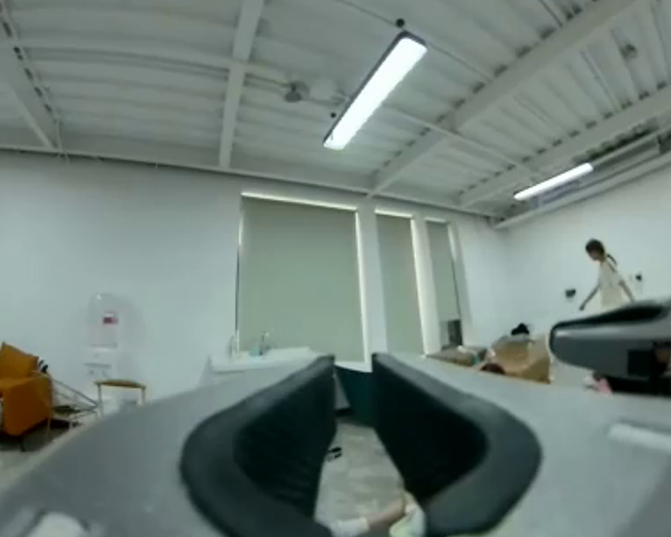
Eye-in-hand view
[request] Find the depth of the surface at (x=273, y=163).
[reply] That's 2724mm.
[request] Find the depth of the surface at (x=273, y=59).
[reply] That's 1455mm.
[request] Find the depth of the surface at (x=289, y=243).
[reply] That's 2999mm.
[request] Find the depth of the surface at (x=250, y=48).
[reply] That's 1223mm.
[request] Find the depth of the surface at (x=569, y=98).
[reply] That's 1676mm.
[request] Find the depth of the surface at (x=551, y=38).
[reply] That's 1086mm.
